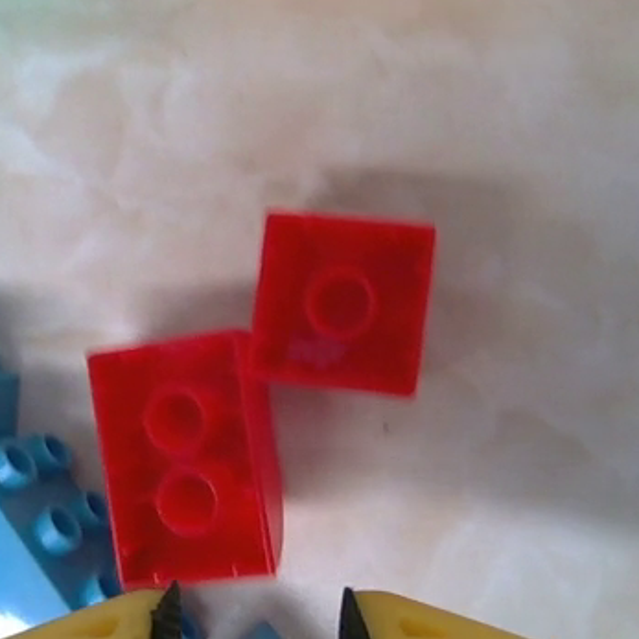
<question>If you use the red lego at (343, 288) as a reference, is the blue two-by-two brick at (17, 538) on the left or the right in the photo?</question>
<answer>Left</answer>
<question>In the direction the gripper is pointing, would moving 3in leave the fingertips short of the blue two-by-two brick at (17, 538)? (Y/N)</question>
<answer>N</answer>
